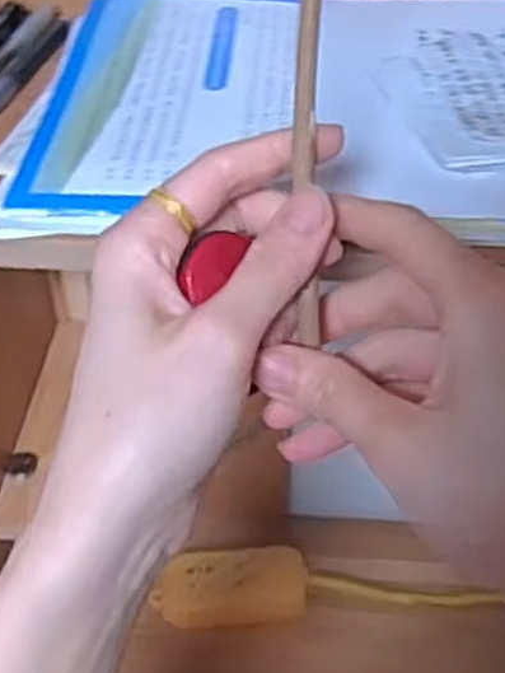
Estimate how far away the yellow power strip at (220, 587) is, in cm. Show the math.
Edges: (151, 594), (307, 583)
Real size ~ 13.8 cm
Size in pixels = sqrt((307 - 151)**2 + (594 - 583)**2) = 156 px
Focal length ~ 920 px
Distance = focal length * real size / size in pixels = 920 * 13.8 / 156 = 81.4 cm
